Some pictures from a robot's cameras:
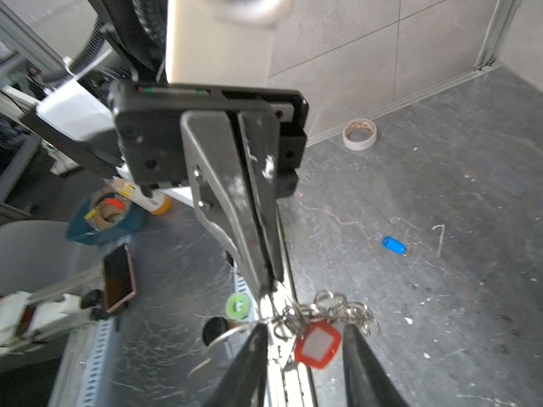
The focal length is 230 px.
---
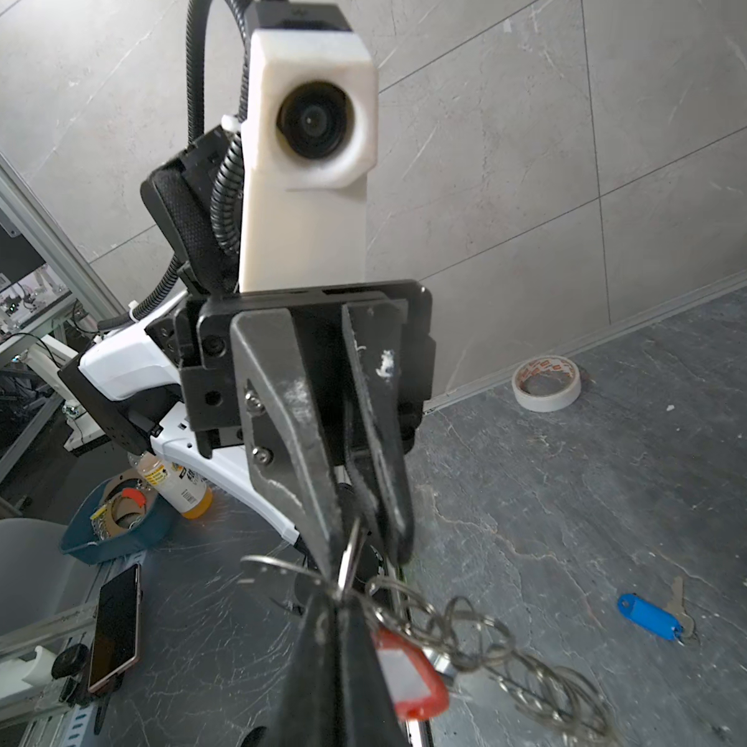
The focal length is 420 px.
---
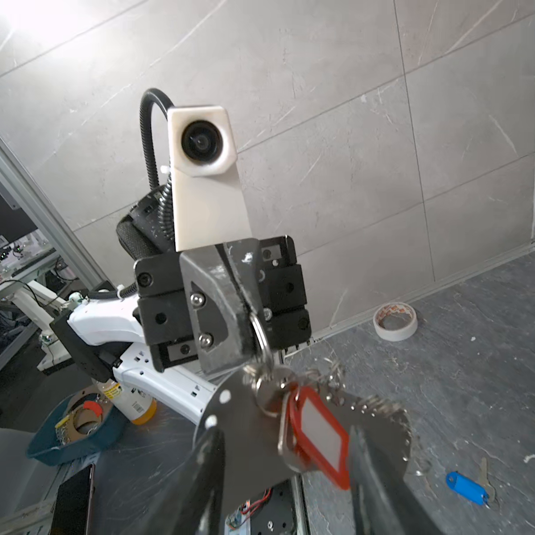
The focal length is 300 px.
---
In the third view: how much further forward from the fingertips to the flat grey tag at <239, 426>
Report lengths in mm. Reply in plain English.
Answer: It's 6 mm.
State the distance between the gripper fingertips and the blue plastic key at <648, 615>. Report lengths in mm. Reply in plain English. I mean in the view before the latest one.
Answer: Distance is 441 mm.
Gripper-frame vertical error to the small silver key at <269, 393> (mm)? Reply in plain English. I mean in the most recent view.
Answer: The small silver key at <269, 393> is 6 mm up.
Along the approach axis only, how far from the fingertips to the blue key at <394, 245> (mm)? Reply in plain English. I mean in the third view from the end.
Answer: About 321 mm.
